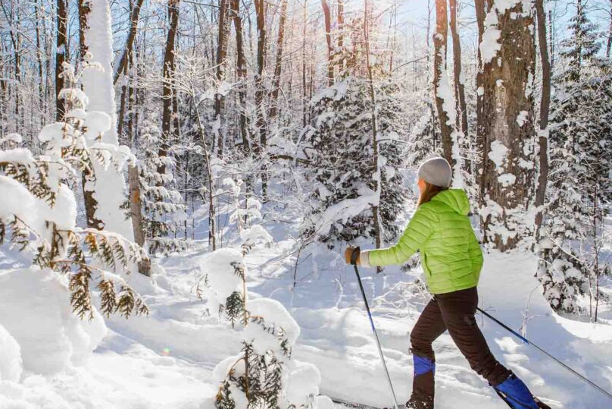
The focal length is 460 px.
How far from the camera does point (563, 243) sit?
46.8ft

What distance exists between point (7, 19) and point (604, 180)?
1157 inches

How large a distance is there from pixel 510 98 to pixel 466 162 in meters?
7.41

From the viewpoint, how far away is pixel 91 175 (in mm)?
2351

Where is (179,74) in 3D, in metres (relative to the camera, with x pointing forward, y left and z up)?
(11.28, 3.17, 3.22)

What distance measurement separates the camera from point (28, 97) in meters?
31.0

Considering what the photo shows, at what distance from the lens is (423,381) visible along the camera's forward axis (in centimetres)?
383

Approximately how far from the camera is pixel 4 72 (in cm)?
2670

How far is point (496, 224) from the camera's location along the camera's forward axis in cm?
608

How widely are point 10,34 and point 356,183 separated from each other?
2689 centimetres

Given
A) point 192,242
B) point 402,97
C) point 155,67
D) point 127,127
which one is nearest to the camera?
point 402,97

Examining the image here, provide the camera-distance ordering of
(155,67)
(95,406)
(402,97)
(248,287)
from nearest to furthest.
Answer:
(95,406) < (248,287) < (402,97) < (155,67)

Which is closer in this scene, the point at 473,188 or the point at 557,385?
the point at 557,385

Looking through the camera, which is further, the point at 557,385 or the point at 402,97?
the point at 402,97

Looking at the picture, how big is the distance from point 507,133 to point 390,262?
10.9ft

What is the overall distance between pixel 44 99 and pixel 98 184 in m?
26.2

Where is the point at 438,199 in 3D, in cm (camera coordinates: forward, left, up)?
(363, -104, 3)

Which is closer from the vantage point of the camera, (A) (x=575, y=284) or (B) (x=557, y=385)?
(B) (x=557, y=385)

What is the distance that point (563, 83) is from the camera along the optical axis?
63.8ft

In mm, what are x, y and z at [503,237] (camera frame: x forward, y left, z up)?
(6014, -2547, -425)

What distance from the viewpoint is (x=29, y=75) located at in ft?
104

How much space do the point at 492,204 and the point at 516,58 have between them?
186 centimetres

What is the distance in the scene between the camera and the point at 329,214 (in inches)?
475
